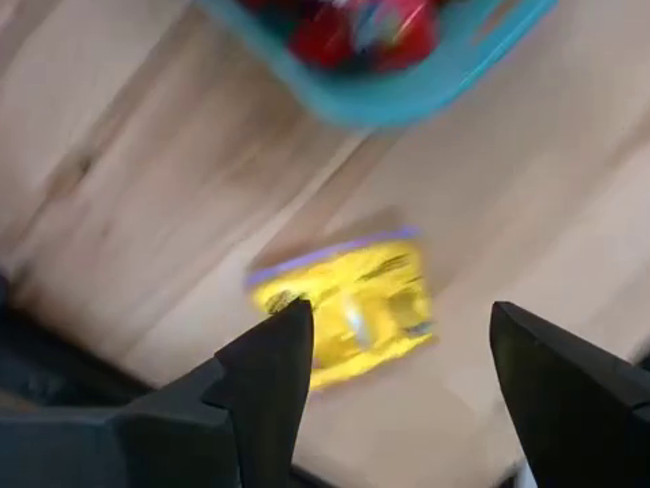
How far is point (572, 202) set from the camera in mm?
238

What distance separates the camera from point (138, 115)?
19.2cm

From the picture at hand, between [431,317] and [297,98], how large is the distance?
13.9 centimetres

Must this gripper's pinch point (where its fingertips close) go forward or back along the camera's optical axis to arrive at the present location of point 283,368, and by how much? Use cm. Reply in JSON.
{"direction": "back", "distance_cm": 2.9}

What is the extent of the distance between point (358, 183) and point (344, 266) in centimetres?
4.1

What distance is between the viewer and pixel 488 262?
0.794 ft

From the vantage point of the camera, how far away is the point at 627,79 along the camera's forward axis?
220mm

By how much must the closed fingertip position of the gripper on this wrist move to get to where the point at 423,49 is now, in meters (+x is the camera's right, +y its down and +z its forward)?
(0.014, -0.089, 0.045)

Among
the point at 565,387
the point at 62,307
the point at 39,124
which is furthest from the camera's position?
the point at 62,307

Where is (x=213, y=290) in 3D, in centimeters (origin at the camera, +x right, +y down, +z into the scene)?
(-5.4, 2.3, 22.2)

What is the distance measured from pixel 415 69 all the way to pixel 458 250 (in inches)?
4.49

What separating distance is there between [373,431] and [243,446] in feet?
0.749

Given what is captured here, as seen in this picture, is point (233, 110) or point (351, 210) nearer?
point (233, 110)

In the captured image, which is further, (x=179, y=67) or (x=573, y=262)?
(x=573, y=262)

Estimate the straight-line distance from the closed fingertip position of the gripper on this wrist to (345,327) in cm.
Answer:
11.8

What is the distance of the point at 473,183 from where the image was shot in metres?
0.225

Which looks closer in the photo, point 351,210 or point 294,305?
point 294,305

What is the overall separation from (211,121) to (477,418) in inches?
9.45

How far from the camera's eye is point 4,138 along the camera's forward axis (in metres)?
0.187

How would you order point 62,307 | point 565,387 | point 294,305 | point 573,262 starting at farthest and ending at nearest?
point 573,262, point 62,307, point 294,305, point 565,387

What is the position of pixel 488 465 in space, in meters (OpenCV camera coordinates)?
(0.115, 0.156, 0.296)

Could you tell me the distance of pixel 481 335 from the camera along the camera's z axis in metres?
0.258

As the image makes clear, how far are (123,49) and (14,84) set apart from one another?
0.142ft

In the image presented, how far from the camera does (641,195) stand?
244mm

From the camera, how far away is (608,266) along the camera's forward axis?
0.257 meters

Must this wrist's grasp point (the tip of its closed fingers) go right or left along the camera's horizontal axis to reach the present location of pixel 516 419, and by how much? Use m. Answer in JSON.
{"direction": "right", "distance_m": 0.020}

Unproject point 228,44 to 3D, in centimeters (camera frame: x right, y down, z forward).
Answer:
(-4.0, -8.3, 18.7)
